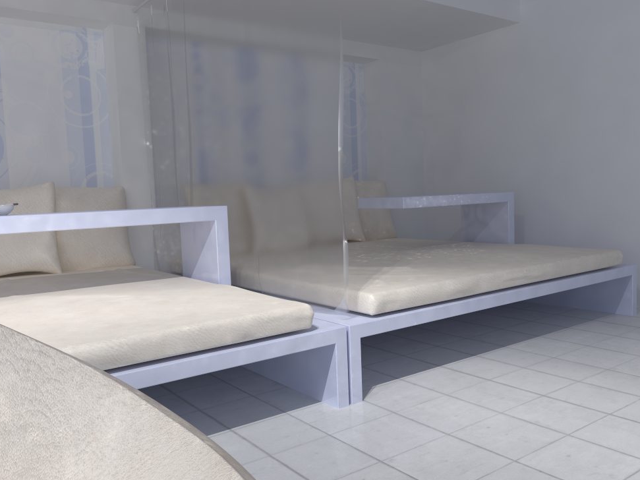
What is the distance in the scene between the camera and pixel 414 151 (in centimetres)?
517

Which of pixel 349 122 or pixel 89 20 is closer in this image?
pixel 89 20

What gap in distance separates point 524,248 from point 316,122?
1.92 metres

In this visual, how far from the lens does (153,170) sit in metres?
3.58

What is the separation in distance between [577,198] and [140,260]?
3014 mm

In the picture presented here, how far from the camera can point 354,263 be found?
127 inches

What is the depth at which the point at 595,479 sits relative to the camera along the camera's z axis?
1.57 m

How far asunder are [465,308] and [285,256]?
2.69 ft

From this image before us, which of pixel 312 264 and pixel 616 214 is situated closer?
pixel 312 264

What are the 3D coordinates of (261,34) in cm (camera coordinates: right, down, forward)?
(-24, -86, 244)

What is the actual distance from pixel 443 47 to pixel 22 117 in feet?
10.9

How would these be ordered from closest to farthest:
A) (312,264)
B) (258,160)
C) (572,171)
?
(312,264) < (258,160) < (572,171)

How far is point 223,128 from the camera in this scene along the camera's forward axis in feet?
9.36

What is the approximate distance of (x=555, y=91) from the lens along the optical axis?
418cm

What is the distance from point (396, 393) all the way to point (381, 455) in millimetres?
539

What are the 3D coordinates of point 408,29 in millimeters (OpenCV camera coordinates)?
(673, -1592, 4429)

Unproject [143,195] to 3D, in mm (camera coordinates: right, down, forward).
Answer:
(-1131, -285, 3736)

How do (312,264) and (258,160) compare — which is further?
(258,160)

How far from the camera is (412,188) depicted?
5.17 meters

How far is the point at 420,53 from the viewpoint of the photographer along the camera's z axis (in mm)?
5163

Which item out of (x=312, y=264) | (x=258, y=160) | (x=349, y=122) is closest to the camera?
(x=312, y=264)

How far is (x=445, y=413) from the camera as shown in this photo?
2.06m

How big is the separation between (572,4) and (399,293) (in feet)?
9.43
